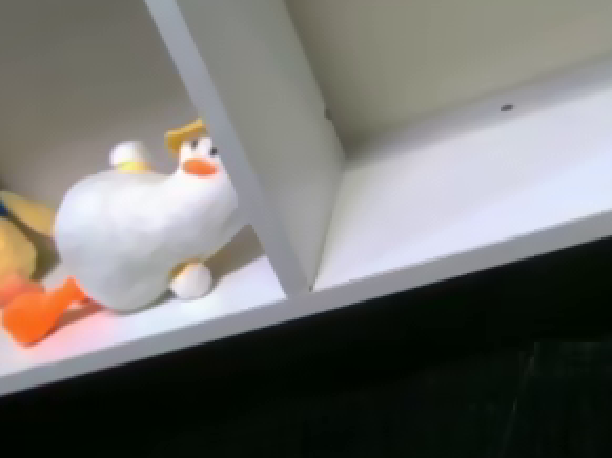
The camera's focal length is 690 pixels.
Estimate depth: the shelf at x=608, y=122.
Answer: It's 36.1 centimeters away.
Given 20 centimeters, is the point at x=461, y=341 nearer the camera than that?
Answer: Nope
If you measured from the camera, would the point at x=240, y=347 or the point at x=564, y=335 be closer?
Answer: The point at x=564, y=335 is closer.
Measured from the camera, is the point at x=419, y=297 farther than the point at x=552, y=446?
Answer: Yep
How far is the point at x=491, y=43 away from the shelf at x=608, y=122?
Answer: About 12.4 centimeters apart.
